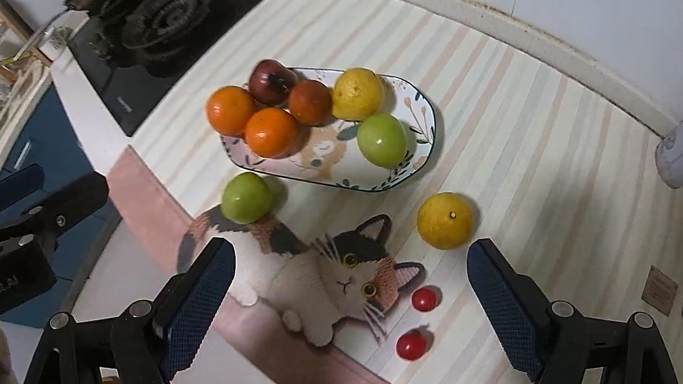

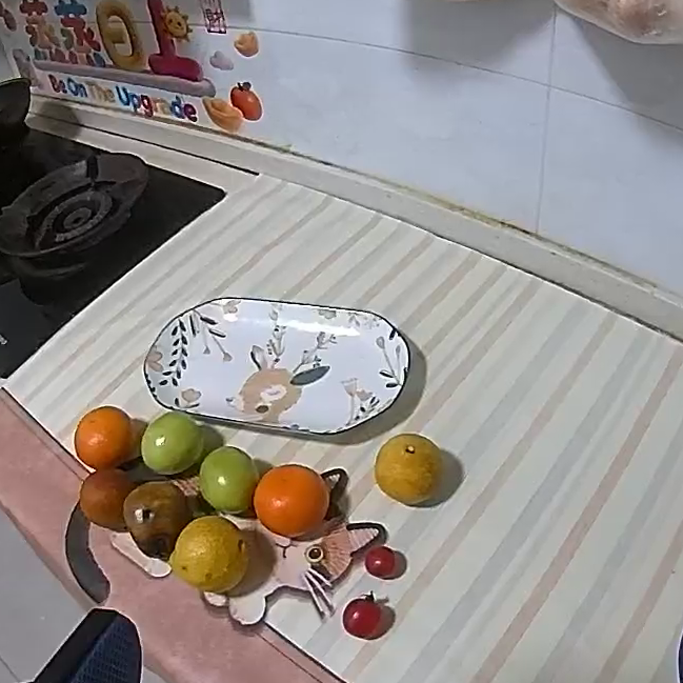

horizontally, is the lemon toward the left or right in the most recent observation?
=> left
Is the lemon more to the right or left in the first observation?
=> right
